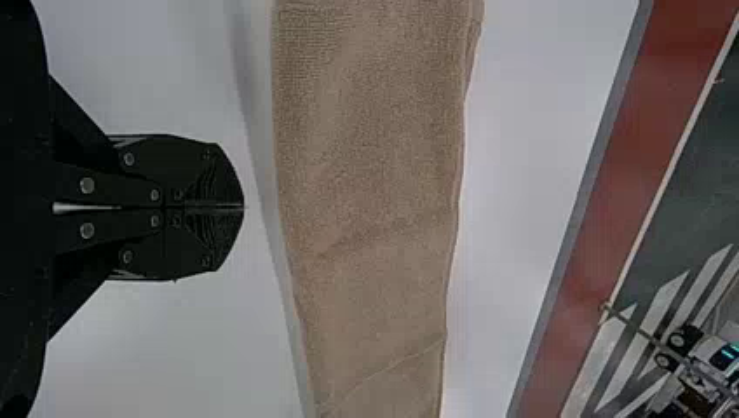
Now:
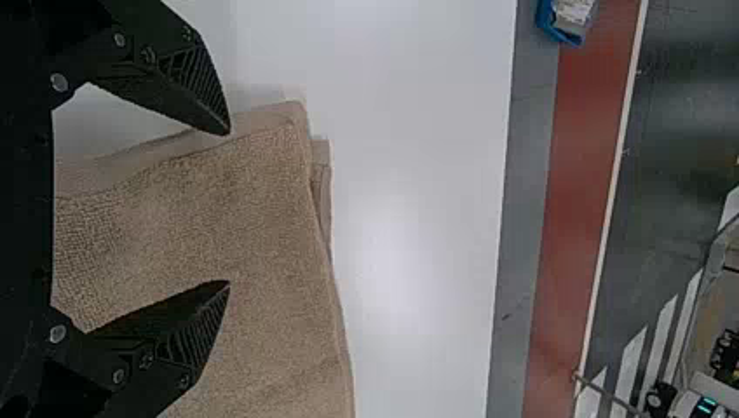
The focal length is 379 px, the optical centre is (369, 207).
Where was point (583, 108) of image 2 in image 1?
[680, 25]
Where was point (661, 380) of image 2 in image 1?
[690, 323]
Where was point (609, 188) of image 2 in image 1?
[686, 122]
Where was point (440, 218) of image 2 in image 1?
[550, 99]
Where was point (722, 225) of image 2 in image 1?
out of view
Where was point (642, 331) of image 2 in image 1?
[682, 275]
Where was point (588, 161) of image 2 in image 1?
[670, 88]
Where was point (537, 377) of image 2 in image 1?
[566, 301]
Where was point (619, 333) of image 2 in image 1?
[656, 276]
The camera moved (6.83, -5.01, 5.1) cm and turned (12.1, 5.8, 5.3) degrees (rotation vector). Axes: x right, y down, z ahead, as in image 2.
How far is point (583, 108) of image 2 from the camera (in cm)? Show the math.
In image 1: (680, 25)
Lens distortion: small
With the camera's turn undone = (680, 25) rotated by (-12.1, -5.8, -5.3) degrees = (589, 102)
Disparity in x = 589 − 583 = 6 px, too small to triangulate
Depth ≈ 209.1 cm
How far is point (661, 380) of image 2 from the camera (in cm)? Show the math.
In image 1: (690, 323)
Lens distortion: small
With the camera's turn undone = (690, 323) rotated by (-12.1, -5.8, -5.3) degrees = (664, 374)
Disparity in y = 374 − 380 = -6 px, too small to triangulate
Depth ≈ 521.4 cm
